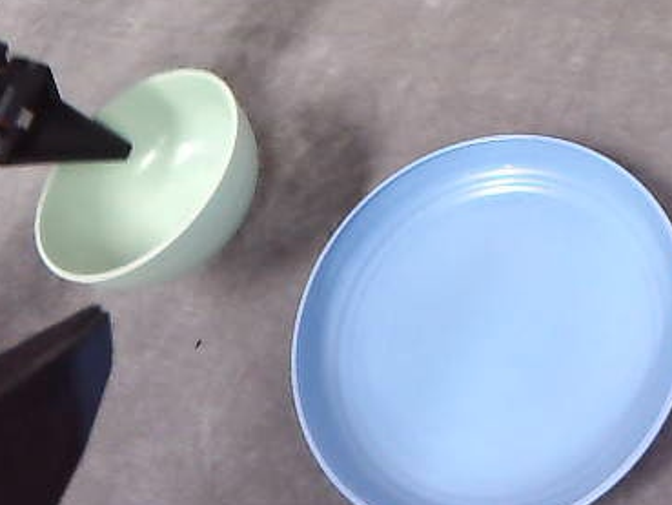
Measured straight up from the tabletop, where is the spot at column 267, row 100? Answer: 0 cm.
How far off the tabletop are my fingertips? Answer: 26 cm.
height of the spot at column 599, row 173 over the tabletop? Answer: 2 cm.
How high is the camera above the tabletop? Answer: 37 cm.
